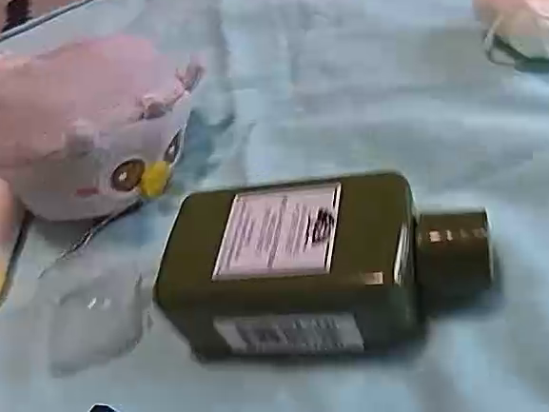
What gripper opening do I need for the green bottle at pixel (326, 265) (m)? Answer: 0.044
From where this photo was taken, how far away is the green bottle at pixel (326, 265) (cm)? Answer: 13.2
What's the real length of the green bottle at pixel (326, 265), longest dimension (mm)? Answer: 82
